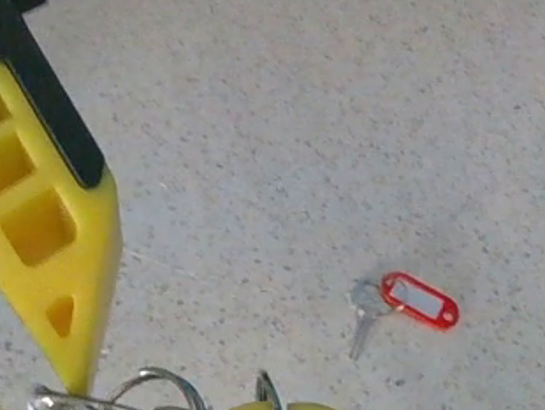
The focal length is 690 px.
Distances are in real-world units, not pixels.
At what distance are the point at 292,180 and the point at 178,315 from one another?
12.1cm

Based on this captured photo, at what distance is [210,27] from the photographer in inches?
21.83

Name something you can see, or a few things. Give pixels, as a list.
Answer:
- keyring (125, 396)

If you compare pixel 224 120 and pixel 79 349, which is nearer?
pixel 79 349

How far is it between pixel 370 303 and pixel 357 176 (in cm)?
9.6

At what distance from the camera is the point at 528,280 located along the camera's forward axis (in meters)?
0.419

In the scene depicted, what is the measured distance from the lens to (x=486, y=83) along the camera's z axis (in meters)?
0.515

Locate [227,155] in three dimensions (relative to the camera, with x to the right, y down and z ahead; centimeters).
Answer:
(-3.1, -3.4, 47.7)

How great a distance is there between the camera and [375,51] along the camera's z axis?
1.760 ft

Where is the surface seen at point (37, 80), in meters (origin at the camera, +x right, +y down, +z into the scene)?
(-0.041, -0.022, 0.118)

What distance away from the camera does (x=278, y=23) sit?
21.87 inches

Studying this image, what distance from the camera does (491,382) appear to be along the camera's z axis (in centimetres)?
38.2

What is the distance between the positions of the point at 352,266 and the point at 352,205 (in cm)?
4.6

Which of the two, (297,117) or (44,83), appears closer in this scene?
(44,83)

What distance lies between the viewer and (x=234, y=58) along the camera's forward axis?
53.2 centimetres

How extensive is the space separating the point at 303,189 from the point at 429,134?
10.2 cm

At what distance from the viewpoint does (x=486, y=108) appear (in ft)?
1.643

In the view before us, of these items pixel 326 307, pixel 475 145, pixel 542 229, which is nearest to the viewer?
pixel 326 307
